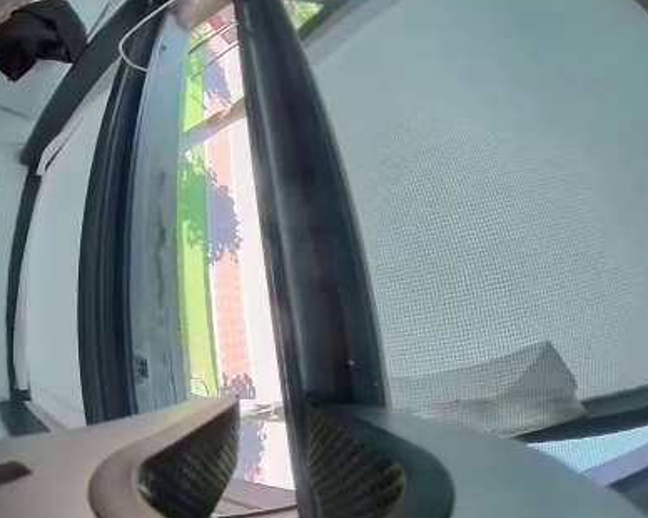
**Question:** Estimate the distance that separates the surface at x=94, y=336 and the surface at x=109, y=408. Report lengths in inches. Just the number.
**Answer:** 2.6

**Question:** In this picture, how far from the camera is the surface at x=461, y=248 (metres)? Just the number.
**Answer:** 0.322

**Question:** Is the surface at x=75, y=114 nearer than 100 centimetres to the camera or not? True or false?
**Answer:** true

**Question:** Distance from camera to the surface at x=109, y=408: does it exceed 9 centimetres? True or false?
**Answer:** true

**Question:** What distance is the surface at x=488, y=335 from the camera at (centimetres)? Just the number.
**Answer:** 29.0

